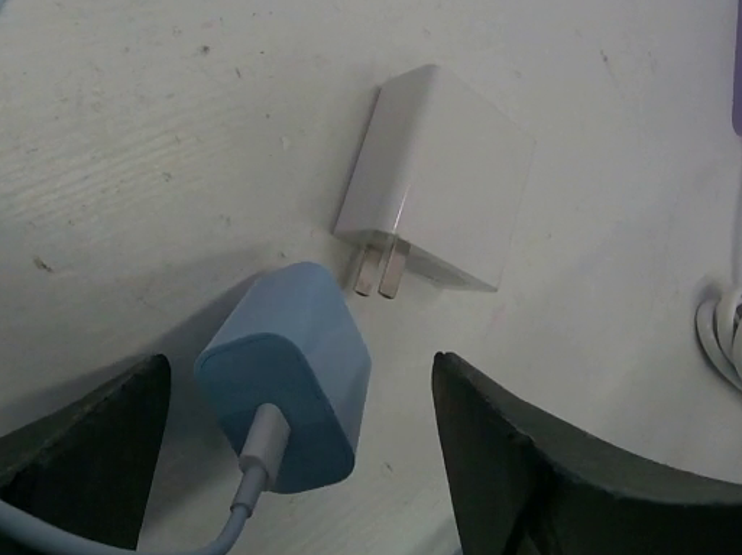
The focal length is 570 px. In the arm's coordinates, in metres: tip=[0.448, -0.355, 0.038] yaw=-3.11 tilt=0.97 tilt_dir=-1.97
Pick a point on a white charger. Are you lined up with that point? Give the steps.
White charger: at (441, 172)
Going straight down, the gripper lands at: (302, 360)
Error right in the picture: about 0.046 m
Error up in the picture: about 0.054 m
Picture right, in the arm's axes = (cos(yaw), sin(yaw)) = (cos(-3.11), sin(-3.11)) = (-1.000, -0.032)
Picture up, in the arm's axes = (-sin(yaw), cos(yaw)) = (0.032, -1.000)
Move = error right * picture right + error up * picture up = 0.046 * (-1.000, -0.032) + 0.054 * (0.032, -1.000) = (-0.044, -0.055) m
New position = tip + move = (0.448, -0.355) + (-0.044, -0.055) = (0.404, -0.410) m
Length of the move = sqrt((-0.044)^2 + (-0.055)^2) = 0.070 m
Lined up (within 0.02 m)? 0.070 >= 0.02, so no
